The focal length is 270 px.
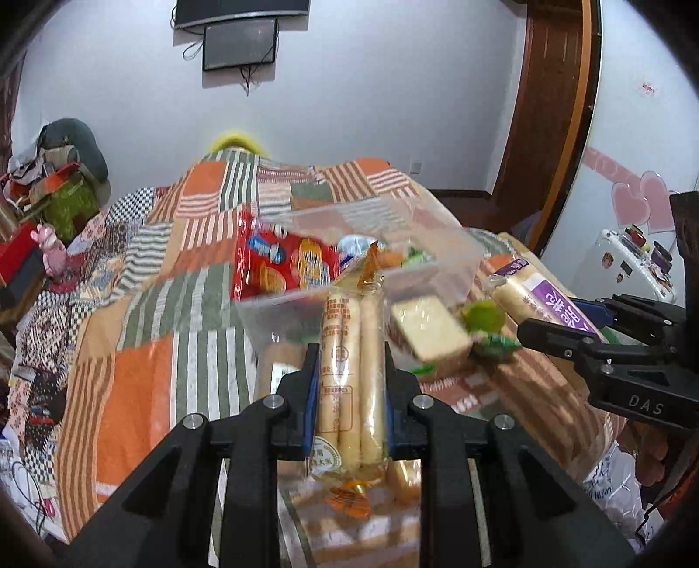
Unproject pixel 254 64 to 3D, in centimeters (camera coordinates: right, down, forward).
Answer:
(-50.7, -114.7, 99.6)

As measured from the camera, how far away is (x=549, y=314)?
130mm

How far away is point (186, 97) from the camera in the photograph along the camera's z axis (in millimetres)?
1005

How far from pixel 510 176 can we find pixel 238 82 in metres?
2.113

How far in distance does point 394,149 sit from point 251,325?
1.803 meters

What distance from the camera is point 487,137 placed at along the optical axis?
1.806 meters

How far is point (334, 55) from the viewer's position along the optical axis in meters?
1.132

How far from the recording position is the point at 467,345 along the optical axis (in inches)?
8.32

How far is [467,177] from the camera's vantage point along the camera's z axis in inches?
80.34

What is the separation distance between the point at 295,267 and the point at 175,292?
0.207 m

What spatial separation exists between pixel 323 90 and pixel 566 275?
5.519 feet

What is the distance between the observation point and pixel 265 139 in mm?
1368

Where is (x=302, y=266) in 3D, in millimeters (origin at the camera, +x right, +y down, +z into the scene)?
(-46, -15, 253)

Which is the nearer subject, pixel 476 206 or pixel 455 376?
pixel 455 376

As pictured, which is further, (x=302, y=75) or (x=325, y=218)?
(x=302, y=75)

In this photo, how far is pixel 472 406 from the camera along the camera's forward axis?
0.195 meters

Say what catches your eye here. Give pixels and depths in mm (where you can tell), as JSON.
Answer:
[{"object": "wooden door", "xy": [551, 96]}, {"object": "wrapped cake slice", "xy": [428, 328], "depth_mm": 230}, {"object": "rice roll packet", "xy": [352, 376], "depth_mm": 90}, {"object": "clear plastic box", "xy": [428, 271]}]

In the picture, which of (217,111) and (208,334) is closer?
(208,334)
